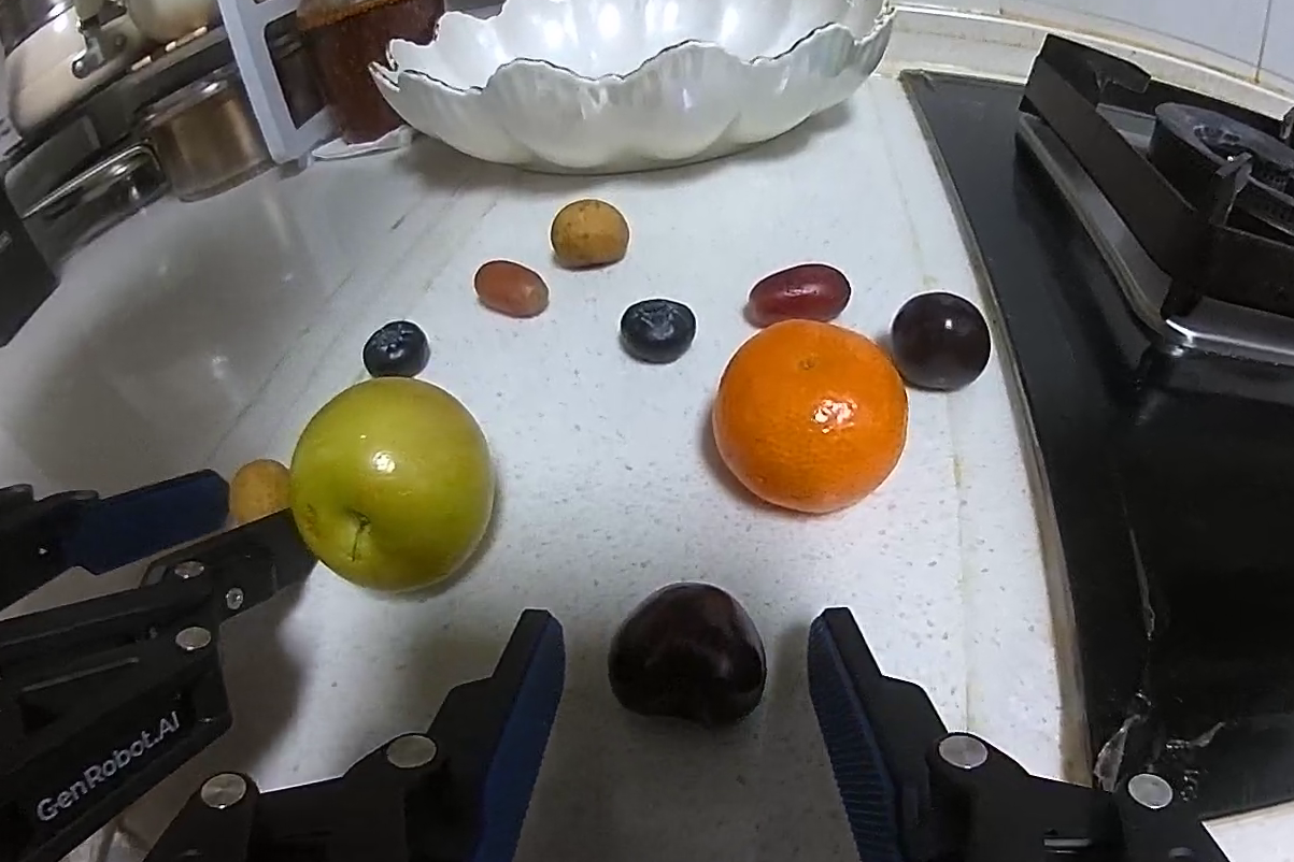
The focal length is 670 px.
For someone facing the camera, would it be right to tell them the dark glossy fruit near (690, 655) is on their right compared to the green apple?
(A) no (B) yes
A
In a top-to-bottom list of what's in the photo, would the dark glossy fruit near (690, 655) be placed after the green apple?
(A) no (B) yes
B
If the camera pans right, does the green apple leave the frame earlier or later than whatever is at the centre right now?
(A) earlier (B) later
A
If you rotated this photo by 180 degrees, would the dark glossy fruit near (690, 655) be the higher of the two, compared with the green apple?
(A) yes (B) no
A
